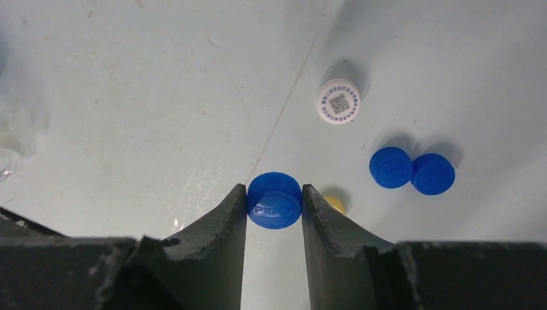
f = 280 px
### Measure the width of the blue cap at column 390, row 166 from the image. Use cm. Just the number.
3.1

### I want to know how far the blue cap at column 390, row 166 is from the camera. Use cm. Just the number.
20.3

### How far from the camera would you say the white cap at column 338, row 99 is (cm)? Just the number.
18.6

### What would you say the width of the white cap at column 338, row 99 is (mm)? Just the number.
29

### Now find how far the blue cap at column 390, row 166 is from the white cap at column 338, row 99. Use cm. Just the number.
6.4

